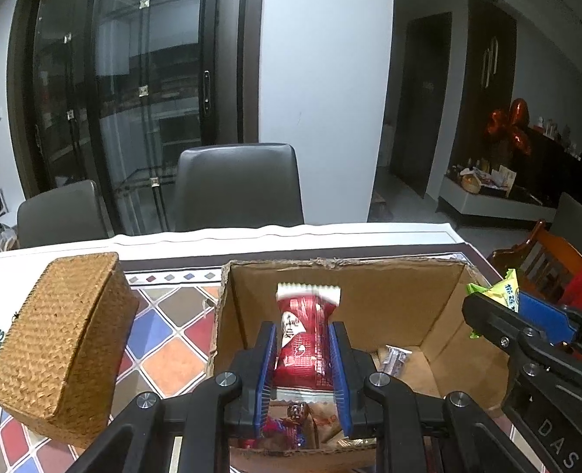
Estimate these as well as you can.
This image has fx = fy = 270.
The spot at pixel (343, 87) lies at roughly 109 cm from the camera.
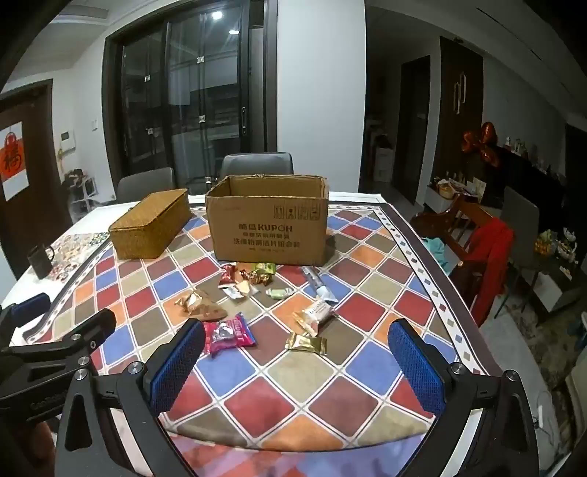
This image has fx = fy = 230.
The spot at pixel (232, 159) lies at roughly 107 cm from the camera.
